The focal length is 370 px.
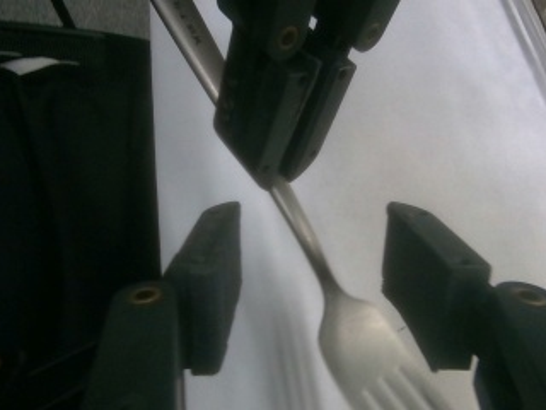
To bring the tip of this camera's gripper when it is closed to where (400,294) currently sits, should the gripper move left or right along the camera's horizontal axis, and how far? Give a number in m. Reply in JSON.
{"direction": "right", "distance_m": 0.021}

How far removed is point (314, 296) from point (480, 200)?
0.108m

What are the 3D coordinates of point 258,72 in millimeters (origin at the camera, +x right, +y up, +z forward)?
(-3, 31, 87)

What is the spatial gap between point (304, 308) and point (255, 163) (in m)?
0.079

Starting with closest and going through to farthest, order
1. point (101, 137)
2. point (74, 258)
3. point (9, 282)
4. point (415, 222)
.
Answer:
point (415, 222)
point (9, 282)
point (74, 258)
point (101, 137)

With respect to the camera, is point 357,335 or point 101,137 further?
point 101,137

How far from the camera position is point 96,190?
0.654ft

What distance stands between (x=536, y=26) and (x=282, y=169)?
0.258m

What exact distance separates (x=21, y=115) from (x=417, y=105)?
0.221m

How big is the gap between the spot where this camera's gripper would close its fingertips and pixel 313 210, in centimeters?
6.2

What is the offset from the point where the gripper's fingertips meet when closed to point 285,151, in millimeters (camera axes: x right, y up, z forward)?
(-7, 23, -1)

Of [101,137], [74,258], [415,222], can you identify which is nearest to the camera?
[415,222]

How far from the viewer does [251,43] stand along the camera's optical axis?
83mm

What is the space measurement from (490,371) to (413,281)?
0.024m

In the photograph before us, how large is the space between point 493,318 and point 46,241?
0.179m

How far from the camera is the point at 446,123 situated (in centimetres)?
20.9

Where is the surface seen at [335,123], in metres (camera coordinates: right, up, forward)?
(0.033, 0.042, 0.193)

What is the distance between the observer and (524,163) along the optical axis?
0.211 metres

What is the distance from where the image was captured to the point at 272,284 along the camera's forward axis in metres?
0.158

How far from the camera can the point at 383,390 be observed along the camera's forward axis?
86mm

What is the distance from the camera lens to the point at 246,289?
15.5cm

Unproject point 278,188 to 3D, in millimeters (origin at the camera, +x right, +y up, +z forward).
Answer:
(2, 5, 118)

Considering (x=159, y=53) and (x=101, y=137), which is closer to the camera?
(x=159, y=53)

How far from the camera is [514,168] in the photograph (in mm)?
208

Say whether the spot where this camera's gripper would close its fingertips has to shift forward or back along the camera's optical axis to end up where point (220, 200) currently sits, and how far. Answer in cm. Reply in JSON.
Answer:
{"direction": "forward", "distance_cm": 5.4}

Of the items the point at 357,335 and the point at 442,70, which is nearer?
the point at 357,335

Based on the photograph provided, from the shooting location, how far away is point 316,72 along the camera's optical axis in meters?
0.089
